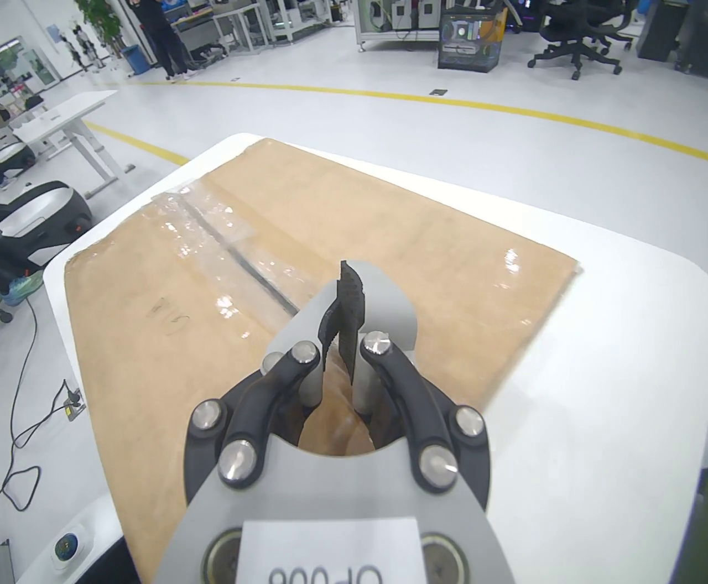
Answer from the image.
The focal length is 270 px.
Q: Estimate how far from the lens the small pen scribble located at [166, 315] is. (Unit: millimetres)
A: 171mm
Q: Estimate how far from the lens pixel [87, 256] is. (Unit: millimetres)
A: 227mm
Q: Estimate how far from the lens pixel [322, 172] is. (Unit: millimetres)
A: 233mm
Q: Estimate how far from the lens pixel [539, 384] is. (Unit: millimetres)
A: 243mm
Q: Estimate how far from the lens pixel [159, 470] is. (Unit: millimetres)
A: 120mm
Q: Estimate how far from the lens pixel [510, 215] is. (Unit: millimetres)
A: 366mm
